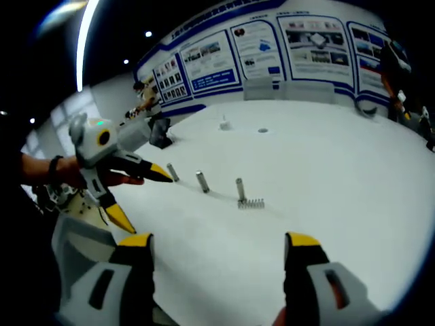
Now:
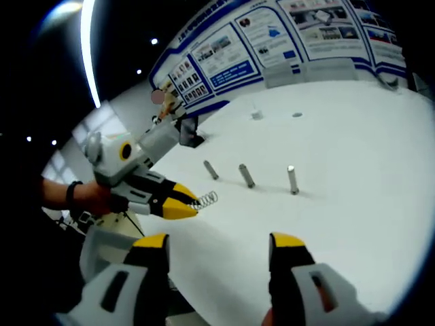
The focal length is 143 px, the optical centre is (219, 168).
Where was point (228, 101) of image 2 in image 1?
[204, 106]
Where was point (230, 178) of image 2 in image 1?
[189, 182]
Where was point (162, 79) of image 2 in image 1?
[146, 73]
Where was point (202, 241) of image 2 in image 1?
[157, 236]
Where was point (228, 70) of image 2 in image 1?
[210, 75]
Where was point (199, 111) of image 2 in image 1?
[175, 111]
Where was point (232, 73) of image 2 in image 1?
[214, 79]
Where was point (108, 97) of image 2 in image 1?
[91, 82]
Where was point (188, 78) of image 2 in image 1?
[171, 77]
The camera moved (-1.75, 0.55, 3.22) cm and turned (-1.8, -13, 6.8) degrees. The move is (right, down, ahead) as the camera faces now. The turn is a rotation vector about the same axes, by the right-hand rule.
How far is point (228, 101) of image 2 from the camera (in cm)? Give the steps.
In image 1: (204, 106)
Lens distortion: too large to triangulate
Depth ≈ 276.0 cm
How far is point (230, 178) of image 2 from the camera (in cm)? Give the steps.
In image 1: (189, 182)
Lens distortion: small
With the camera's turn undone = (189, 182) rotated by (1.8, 13, -6.8) degrees = (223, 179)
Shift in x = 223 − 230 = -7 px, too small to triangulate
Depth ≈ 35.3 cm
